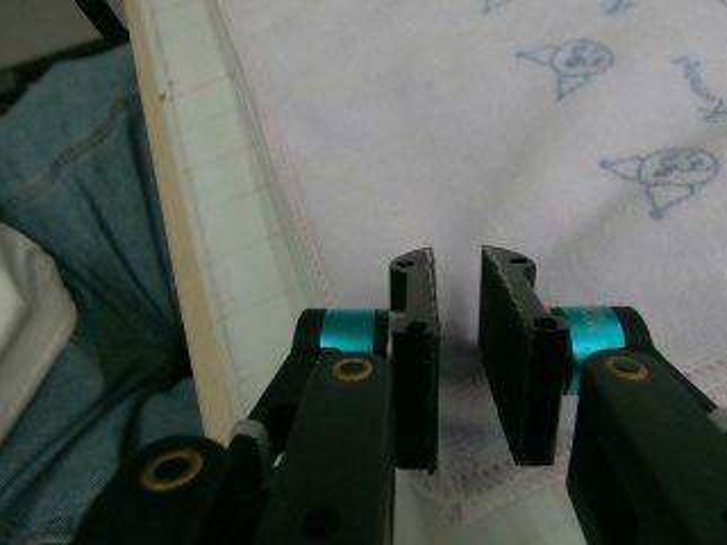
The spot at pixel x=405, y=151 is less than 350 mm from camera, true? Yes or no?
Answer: Yes
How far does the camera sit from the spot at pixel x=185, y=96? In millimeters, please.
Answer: About 186 mm
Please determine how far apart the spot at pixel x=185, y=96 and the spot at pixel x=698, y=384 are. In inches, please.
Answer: About 7.3 in
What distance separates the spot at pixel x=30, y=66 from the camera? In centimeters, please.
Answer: About 129.8 cm
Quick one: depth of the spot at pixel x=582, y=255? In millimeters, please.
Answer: About 124 mm
